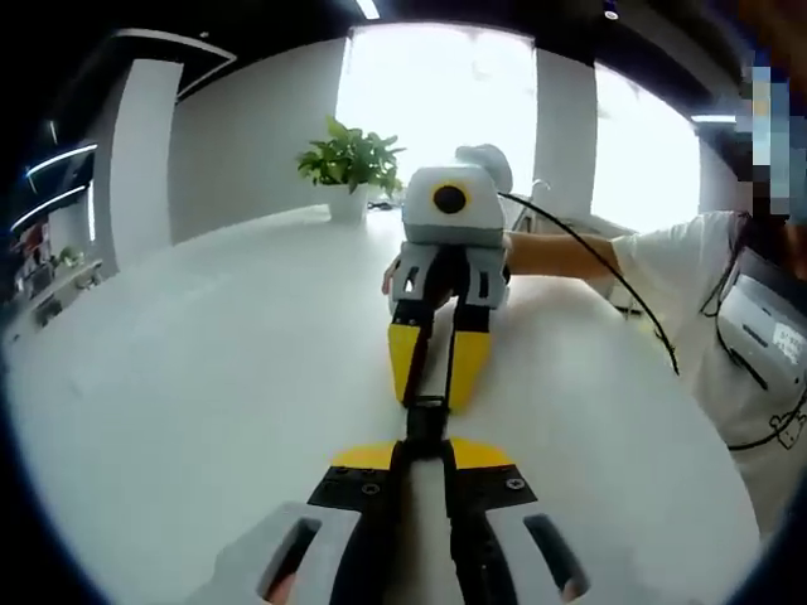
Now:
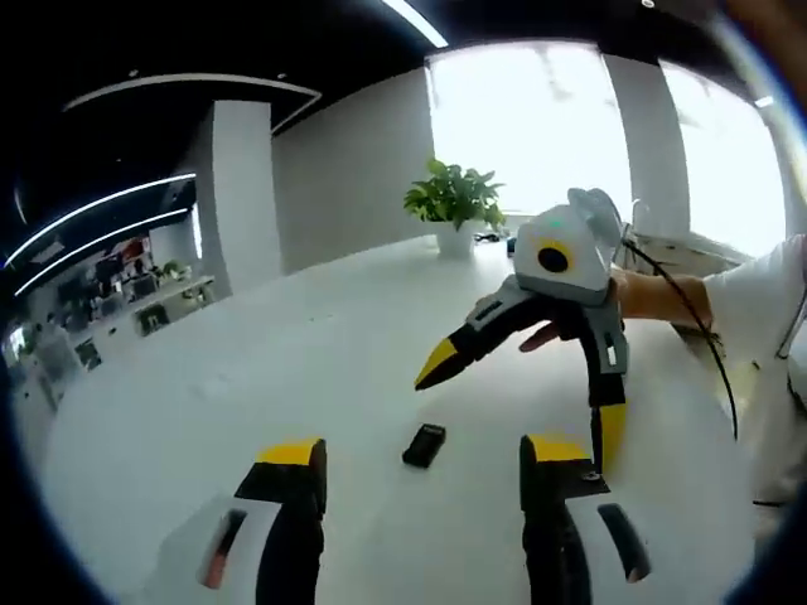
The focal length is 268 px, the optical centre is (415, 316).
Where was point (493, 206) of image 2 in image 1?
[391, 170]
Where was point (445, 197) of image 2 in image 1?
[342, 158]
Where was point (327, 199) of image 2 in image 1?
[219, 170]
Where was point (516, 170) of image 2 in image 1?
[416, 144]
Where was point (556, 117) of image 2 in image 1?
[469, 97]
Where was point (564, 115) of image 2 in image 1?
[477, 96]
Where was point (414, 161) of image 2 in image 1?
[312, 131]
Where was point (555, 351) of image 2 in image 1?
hidden
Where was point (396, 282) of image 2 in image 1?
[284, 246]
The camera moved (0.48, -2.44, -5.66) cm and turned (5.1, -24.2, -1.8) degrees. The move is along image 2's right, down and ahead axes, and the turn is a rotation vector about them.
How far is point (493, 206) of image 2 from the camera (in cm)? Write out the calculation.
Same point in image 1: (391, 170)
Lens distortion: too large to triangulate
Estimated depth ≈ 85.1 cm
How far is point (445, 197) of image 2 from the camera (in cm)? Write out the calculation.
Same point in image 1: (342, 158)
Lens distortion: too large to triangulate
Estimated depth ≈ 85.2 cm
